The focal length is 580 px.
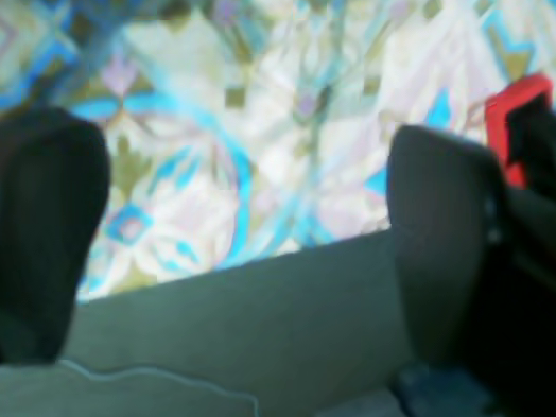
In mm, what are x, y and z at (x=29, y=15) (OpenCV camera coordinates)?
(-63, -49, 141)

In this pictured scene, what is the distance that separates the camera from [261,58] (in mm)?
180

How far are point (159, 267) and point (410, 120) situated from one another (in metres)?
0.109

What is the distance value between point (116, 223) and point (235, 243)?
0.046 metres

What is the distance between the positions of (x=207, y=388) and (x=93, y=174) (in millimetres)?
1385

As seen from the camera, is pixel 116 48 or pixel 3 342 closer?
pixel 3 342

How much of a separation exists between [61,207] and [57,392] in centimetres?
122.4

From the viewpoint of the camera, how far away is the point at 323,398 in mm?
1685

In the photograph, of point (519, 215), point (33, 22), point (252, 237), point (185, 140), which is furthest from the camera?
point (252, 237)

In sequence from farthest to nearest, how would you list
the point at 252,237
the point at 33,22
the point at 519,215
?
the point at 252,237, the point at 33,22, the point at 519,215

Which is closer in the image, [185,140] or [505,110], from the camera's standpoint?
[185,140]

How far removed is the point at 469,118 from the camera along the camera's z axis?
0.241 m

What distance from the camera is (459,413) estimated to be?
5.661ft

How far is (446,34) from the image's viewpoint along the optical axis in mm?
213

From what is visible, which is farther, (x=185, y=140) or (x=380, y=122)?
(x=380, y=122)

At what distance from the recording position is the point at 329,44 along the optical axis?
19.0 centimetres

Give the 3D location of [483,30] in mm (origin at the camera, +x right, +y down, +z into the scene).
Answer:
(75, -66, 221)

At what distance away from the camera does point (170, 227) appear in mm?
193

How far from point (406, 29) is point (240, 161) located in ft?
0.241

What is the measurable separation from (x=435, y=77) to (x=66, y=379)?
1.142m

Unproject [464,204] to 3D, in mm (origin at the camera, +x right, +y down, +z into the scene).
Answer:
(27, -1, 88)

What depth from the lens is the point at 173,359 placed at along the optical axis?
129.7 cm

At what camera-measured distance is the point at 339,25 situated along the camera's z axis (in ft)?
0.619
